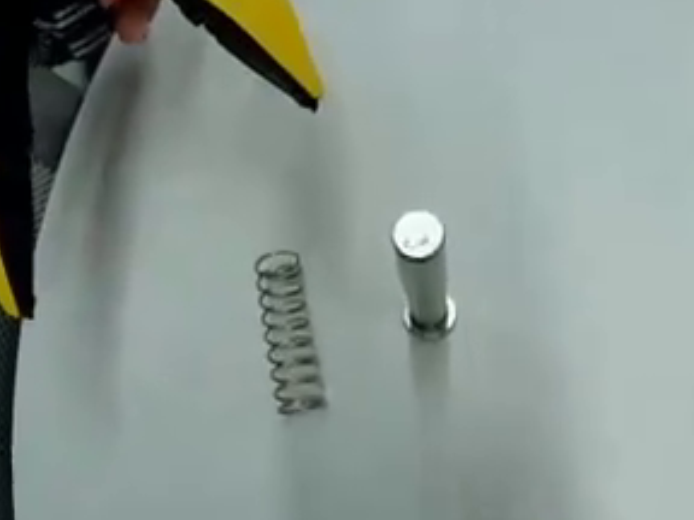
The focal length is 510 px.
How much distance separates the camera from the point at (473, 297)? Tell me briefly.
Looks like 0.161 m.
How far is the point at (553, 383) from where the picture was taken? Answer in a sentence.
That's 0.144 m.
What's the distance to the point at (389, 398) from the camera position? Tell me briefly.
Somewhere near 0.153 m.
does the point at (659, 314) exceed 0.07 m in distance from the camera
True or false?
True
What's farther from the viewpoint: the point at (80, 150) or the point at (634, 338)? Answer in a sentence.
The point at (80, 150) is the more distant one.
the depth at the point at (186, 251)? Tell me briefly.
0.193 m.
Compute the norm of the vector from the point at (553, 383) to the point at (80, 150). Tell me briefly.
0.245 m or so.
